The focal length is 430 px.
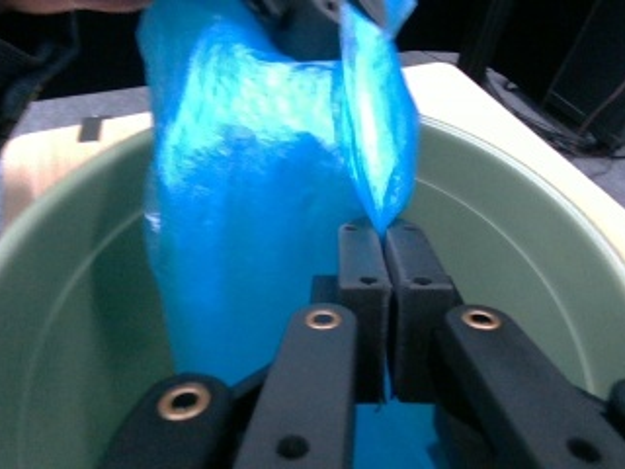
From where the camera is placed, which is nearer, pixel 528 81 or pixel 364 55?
pixel 364 55

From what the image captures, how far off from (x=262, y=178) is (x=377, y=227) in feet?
0.119

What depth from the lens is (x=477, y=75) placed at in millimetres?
1476

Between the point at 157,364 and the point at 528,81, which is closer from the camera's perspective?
the point at 157,364

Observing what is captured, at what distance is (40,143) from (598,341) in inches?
21.01

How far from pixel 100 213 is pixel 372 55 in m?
0.118

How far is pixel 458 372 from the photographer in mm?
63

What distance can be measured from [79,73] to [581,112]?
158.8 cm

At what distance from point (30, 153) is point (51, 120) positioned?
101.4 cm

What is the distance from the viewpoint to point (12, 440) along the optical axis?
12.8cm

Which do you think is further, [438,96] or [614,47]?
[614,47]

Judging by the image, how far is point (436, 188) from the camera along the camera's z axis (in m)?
0.207

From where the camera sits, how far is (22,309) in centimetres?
14.2

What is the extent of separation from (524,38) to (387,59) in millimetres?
1619

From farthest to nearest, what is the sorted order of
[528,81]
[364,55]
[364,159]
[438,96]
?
[528,81], [438,96], [364,55], [364,159]

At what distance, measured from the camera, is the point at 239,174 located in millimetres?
122

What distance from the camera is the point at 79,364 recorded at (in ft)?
0.553

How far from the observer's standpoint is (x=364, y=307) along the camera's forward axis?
3.04 inches

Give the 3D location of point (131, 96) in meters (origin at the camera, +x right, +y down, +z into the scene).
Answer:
(-0.589, -0.452, 1.414)

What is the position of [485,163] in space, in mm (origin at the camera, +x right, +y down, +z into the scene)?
(77, -32, 185)

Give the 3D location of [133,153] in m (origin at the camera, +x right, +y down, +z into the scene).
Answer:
(-0.072, -0.033, 0.174)

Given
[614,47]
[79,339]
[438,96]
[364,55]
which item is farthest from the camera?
[614,47]

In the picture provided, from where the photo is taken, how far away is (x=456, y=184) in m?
0.200
